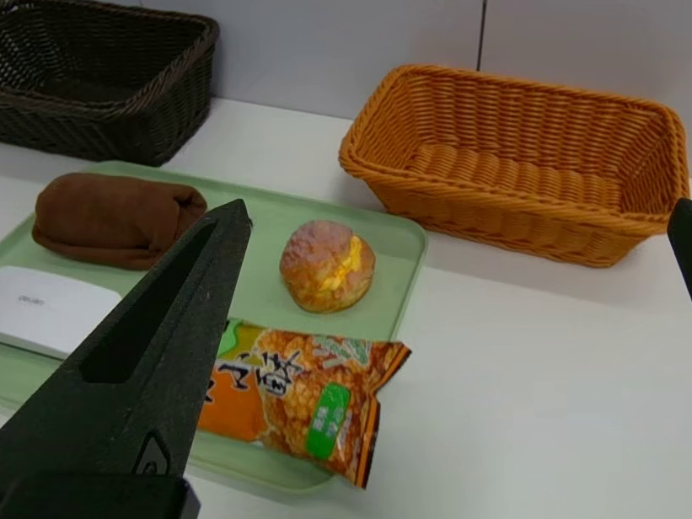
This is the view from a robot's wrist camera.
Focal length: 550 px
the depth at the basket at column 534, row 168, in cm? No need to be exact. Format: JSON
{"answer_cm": 59}

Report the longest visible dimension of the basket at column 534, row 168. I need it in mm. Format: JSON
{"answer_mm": 288}

